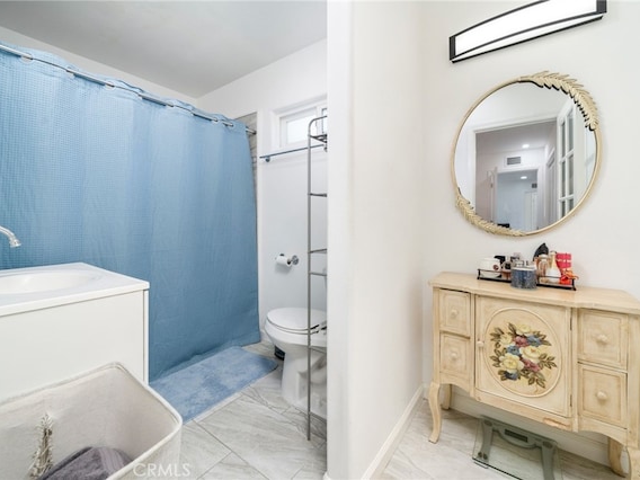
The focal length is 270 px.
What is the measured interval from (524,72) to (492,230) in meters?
0.81

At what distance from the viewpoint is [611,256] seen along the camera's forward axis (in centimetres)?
120

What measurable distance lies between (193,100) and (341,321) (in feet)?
9.77

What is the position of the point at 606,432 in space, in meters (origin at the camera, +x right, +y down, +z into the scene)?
(1.06, 0.71, 1.00)

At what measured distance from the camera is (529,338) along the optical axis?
1.13 meters

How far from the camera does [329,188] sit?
1.03m

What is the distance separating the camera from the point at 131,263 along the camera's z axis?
6.09 ft

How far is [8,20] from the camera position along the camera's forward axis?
181 centimetres

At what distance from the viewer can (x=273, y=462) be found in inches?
49.0

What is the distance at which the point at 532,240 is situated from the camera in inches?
54.3

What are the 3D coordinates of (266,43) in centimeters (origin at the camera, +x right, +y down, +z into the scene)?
(-41, -149, 208)

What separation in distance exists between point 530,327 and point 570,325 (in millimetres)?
129

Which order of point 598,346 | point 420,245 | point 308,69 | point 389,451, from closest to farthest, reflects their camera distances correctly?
point 598,346
point 389,451
point 420,245
point 308,69

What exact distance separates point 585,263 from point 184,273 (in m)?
2.46

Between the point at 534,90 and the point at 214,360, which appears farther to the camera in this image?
the point at 214,360

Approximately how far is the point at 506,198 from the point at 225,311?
220 centimetres

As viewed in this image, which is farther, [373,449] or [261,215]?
[261,215]

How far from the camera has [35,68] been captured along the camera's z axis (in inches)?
56.4

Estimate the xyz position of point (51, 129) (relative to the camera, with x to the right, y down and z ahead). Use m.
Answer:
(-1.47, -0.61, 1.51)

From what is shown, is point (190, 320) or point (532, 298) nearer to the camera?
point (532, 298)

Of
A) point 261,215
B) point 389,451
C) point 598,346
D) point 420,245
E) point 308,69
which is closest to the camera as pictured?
point 598,346

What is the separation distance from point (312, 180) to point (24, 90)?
1.67 m

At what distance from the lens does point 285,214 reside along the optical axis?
7.88 feet
